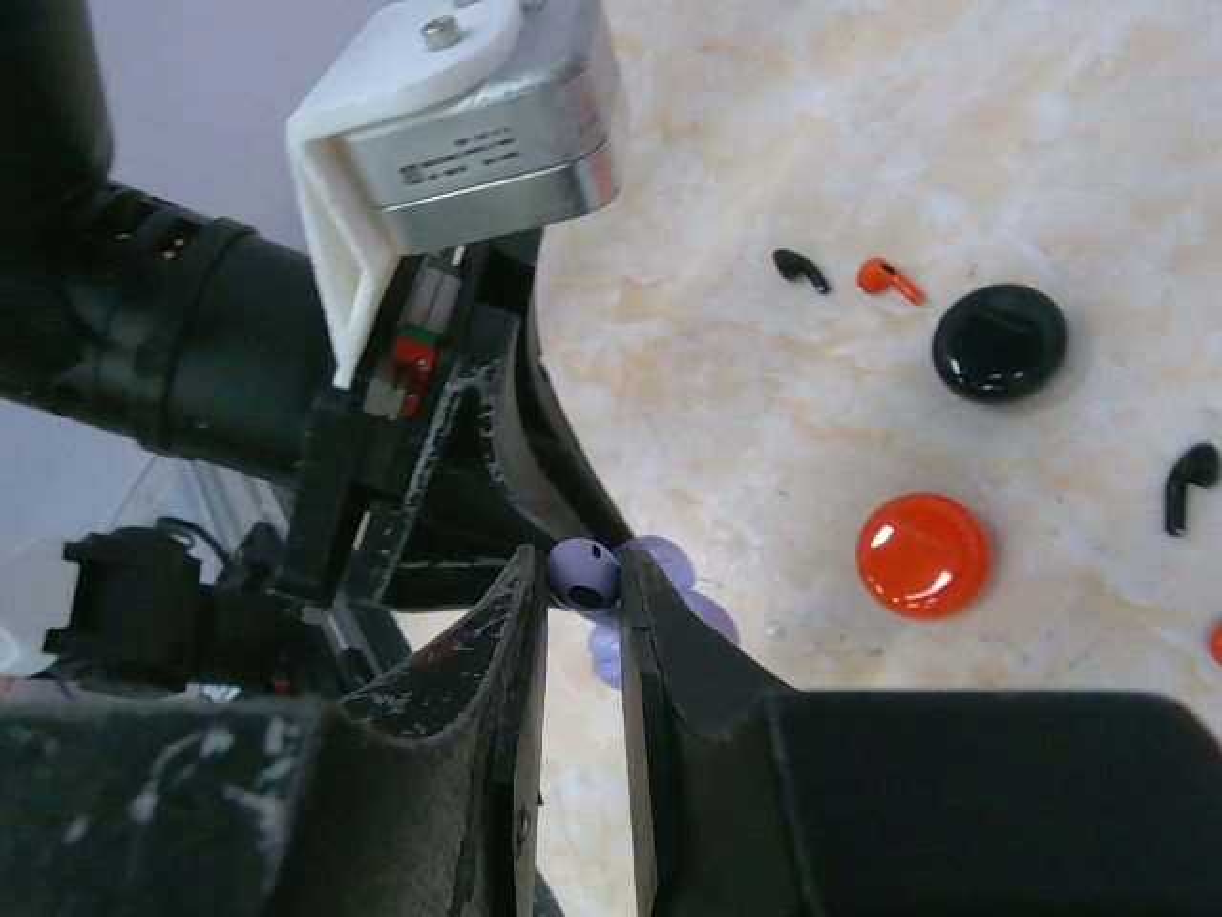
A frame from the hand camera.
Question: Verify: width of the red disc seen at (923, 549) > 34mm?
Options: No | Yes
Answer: Yes

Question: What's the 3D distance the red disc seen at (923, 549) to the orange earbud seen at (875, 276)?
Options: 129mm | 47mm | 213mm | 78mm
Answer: 129mm

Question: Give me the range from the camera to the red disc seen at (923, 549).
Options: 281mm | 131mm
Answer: 281mm

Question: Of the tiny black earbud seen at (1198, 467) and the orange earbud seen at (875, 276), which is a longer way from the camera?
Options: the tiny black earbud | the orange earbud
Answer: the orange earbud

